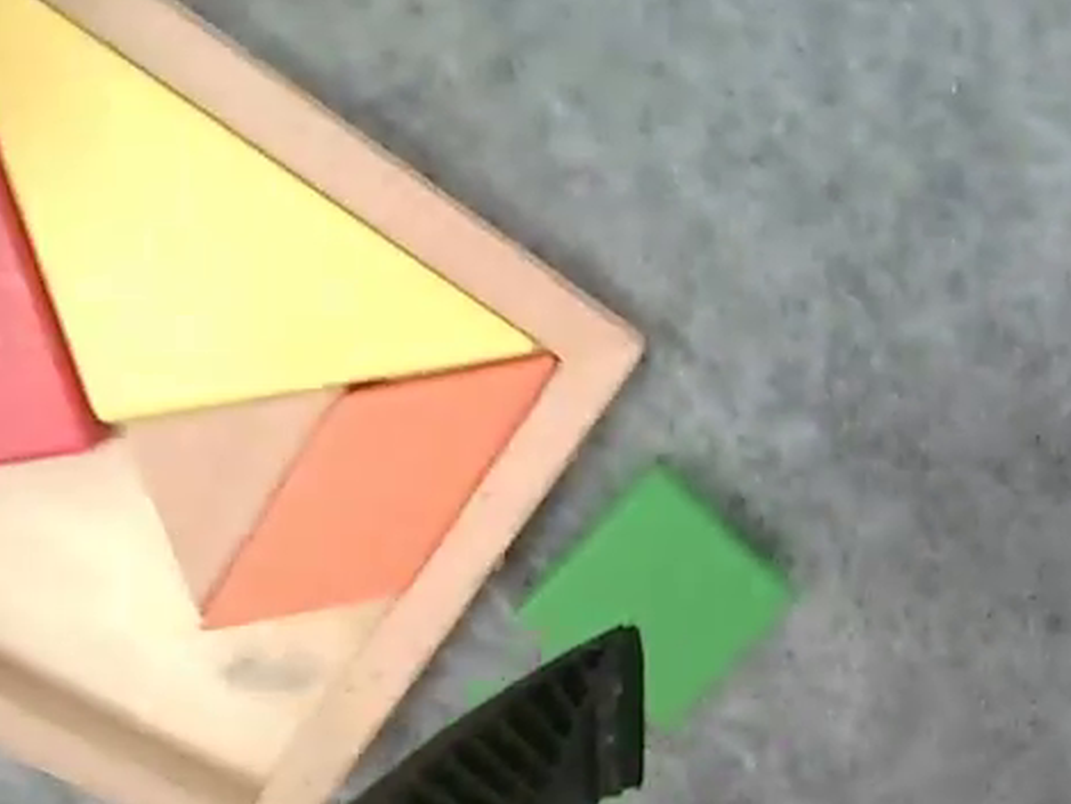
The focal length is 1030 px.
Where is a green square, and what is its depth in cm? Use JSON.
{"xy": [663, 579], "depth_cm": 18.8}
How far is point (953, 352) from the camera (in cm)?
19.1
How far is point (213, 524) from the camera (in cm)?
17.7
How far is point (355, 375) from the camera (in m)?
0.17
